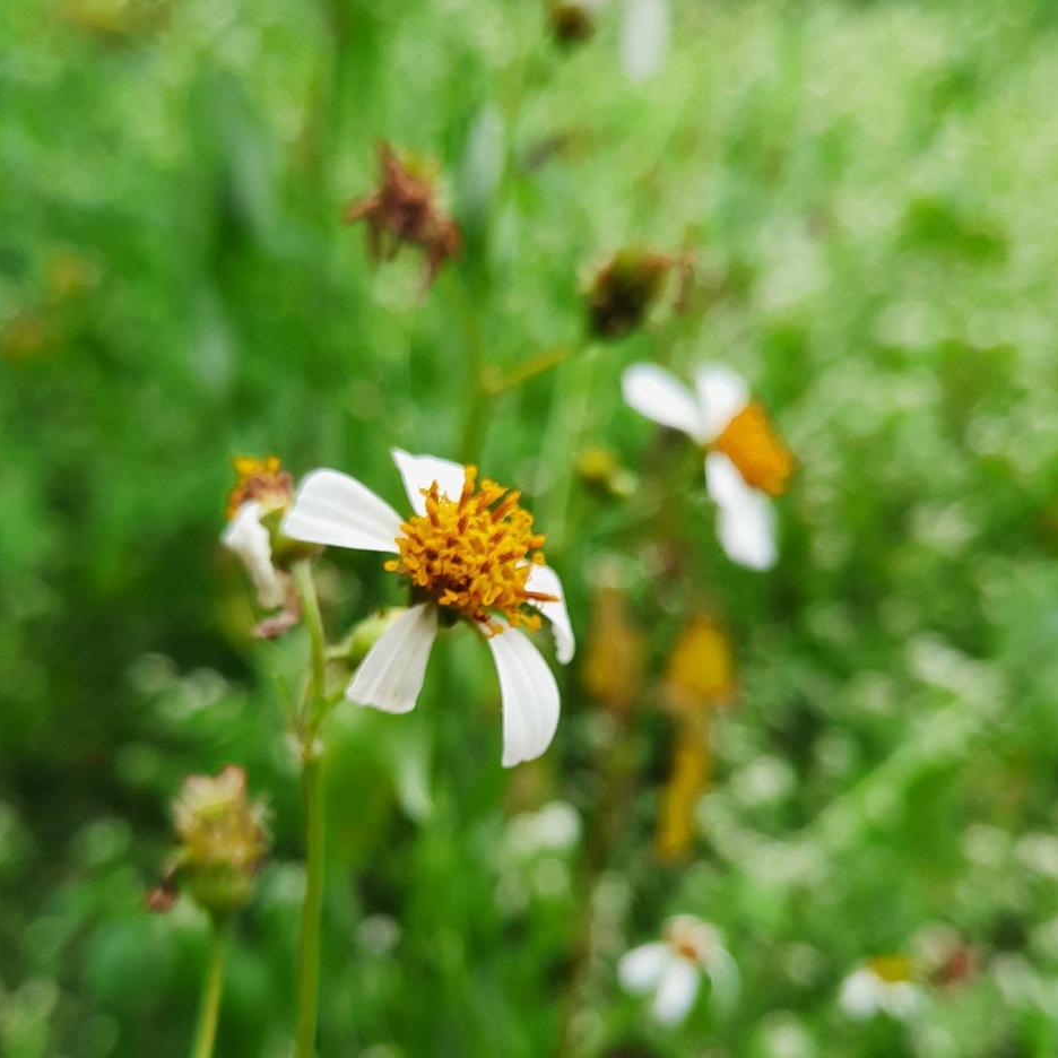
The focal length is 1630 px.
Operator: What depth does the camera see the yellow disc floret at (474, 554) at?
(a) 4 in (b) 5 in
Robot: b
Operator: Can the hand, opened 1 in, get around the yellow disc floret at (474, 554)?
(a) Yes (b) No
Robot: a
